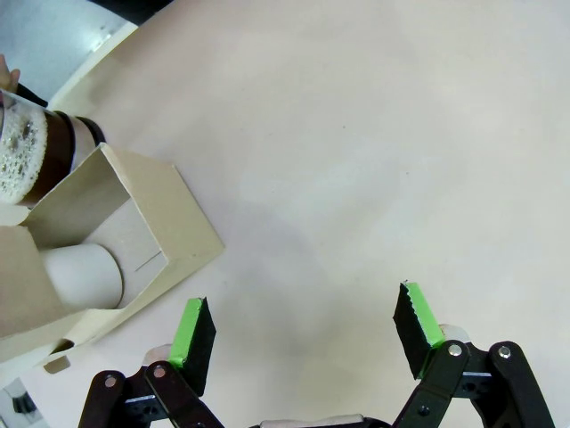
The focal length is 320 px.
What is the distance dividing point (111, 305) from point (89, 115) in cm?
18.9

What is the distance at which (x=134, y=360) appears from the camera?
0.827 feet

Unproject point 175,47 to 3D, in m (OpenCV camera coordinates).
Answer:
(-0.104, -0.162, 0.265)

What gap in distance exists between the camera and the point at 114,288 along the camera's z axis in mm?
246

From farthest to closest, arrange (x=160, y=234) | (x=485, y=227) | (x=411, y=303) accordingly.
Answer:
(x=485, y=227) → (x=160, y=234) → (x=411, y=303)

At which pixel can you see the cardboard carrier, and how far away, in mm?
(170, 209), 196 mm

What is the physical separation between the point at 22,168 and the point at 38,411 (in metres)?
0.323

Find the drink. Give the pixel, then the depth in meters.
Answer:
(55,152), 0.207 meters

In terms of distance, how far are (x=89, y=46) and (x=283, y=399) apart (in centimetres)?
186.9

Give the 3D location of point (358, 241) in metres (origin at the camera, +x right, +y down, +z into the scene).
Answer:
(0.054, 0.016, 0.232)

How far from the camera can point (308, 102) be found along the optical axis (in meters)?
0.243

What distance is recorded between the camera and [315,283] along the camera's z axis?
0.769 ft

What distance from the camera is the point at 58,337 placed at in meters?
0.153

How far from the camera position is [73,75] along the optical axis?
1.345 metres

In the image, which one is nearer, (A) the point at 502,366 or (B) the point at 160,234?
(A) the point at 502,366

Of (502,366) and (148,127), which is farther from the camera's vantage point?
(148,127)

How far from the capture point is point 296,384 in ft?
0.759

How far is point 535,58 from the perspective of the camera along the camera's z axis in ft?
0.702

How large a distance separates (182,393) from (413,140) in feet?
0.739

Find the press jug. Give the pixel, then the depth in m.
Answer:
(20, 143), 0.175 m
